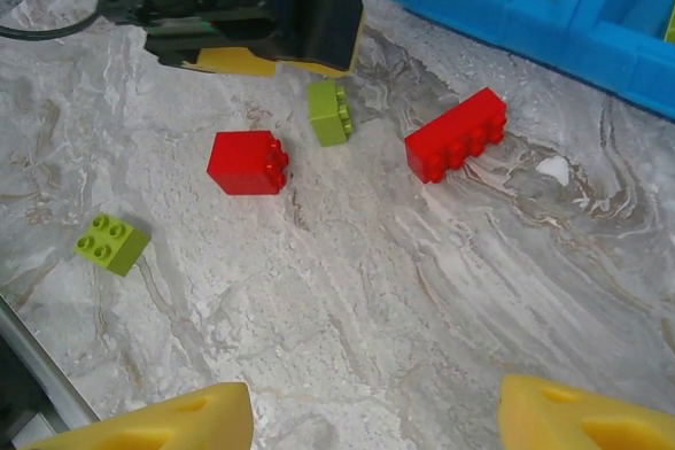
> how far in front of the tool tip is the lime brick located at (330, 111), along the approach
About 22.5cm.
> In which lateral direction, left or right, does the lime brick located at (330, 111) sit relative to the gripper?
Left.
